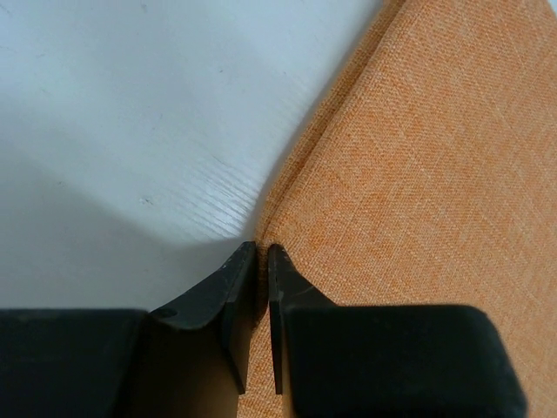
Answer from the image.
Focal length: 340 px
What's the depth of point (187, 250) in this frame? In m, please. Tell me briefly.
Roughly 0.143 meters from the viewpoint.
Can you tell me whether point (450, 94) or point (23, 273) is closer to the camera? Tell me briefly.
Point (23, 273) is nearer the lens.
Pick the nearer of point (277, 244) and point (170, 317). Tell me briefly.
Going with point (170, 317).
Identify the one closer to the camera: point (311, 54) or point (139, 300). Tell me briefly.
Looks like point (139, 300).
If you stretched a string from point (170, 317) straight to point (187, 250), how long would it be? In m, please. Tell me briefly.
About 0.073 meters apart.
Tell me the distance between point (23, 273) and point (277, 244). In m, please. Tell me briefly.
Around 0.094 meters.
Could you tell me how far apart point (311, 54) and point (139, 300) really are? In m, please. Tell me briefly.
~0.135 meters
